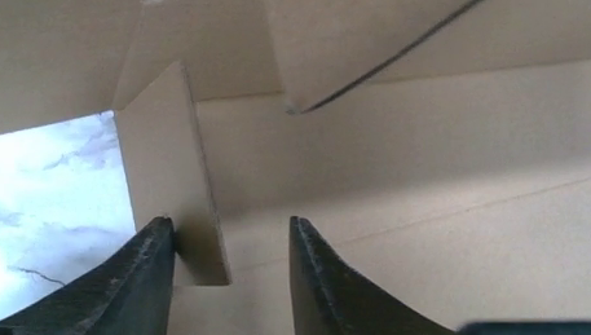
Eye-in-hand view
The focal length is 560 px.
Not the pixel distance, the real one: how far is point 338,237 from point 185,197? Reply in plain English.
Roughly 0.082 meters in a straight line.
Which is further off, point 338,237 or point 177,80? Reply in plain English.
Point 338,237 is the more distant one.
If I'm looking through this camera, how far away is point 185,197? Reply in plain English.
0.145 meters or so.
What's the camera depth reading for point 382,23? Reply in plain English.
0.056 meters or so.
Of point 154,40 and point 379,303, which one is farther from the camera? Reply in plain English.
Point 154,40 is the farther one.
